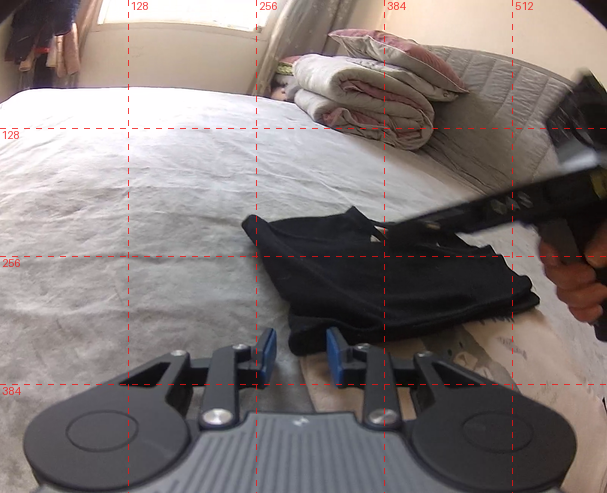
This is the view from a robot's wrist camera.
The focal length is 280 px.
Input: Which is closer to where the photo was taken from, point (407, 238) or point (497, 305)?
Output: point (407, 238)
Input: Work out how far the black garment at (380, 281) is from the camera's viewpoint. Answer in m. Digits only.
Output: 0.241
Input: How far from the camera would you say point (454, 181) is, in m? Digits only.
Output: 0.809
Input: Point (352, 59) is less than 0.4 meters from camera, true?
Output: no
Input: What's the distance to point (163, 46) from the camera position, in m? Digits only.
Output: 1.515
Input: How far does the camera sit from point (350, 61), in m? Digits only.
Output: 1.068
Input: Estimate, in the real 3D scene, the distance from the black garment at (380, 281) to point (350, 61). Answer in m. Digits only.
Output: 1.300
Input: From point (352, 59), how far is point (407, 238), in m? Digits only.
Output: 1.333
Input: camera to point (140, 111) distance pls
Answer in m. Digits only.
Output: 0.568
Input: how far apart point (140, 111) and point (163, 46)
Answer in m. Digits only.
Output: 1.747
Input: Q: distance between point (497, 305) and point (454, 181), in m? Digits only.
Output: 0.697
